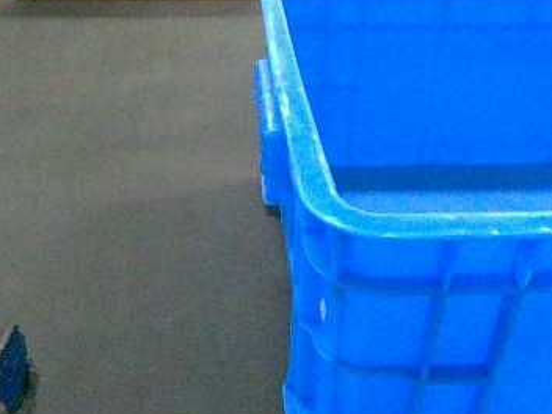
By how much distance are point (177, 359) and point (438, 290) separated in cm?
20.0

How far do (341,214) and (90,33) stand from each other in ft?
2.706

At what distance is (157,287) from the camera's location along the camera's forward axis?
441 mm

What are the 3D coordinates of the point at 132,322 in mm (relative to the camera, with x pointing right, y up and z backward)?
(-94, -76, -412)

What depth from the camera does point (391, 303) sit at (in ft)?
0.802

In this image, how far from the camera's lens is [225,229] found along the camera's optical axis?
505 millimetres

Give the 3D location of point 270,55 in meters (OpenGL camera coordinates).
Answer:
(-0.004, 0.087, -0.366)

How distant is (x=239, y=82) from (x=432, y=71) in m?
0.318

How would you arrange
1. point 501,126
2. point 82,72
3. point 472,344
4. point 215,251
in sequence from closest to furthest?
point 472,344
point 215,251
point 501,126
point 82,72

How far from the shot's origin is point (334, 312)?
0.825 feet

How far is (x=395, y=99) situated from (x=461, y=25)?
76 mm

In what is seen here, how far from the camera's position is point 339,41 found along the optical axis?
1.642 ft

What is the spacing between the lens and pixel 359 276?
0.238m

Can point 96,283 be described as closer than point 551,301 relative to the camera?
No

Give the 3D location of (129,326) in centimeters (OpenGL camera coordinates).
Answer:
(-9.5, -7.8, -40.8)

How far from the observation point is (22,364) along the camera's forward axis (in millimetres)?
99

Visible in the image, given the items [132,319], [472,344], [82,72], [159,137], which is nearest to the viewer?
[472,344]

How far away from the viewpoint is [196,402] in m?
0.361

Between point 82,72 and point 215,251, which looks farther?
point 82,72

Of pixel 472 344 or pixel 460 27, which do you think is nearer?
pixel 472 344

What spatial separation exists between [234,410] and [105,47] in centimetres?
67.1

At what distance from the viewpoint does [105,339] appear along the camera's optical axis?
39.8 centimetres

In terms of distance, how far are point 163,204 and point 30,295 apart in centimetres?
14.3
